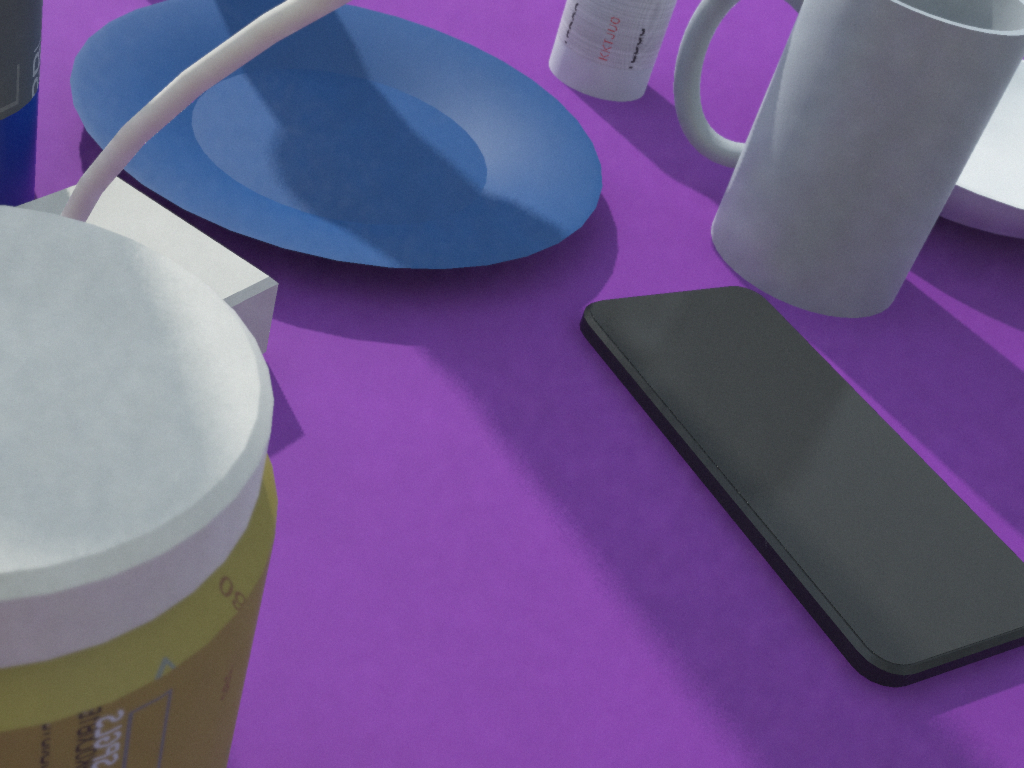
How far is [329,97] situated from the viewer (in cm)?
49.8

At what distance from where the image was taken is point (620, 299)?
432 millimetres

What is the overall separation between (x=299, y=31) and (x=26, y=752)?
415mm

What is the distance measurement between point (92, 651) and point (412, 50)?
0.416 m

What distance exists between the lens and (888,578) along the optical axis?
1.172 ft

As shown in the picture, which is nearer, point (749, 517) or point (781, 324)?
point (749, 517)

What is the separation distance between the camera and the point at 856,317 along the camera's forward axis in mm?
479

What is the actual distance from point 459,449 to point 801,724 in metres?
0.117

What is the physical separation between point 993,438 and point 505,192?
0.616 ft

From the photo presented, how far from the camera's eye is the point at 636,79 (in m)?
0.569

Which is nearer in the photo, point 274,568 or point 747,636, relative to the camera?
point 274,568

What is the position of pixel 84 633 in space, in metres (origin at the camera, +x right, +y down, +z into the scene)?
(-0.047, 0.027, 0.144)

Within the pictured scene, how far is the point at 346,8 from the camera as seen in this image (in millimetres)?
537

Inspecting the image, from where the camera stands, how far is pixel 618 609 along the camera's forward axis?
1.095 feet

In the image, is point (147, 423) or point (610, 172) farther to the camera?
point (610, 172)

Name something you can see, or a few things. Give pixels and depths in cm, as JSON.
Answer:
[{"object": "phone", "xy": [817, 482], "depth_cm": 38.3}]

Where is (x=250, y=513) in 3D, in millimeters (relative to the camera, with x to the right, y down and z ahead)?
(-33, 16, 166)

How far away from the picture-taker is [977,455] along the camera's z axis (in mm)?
430
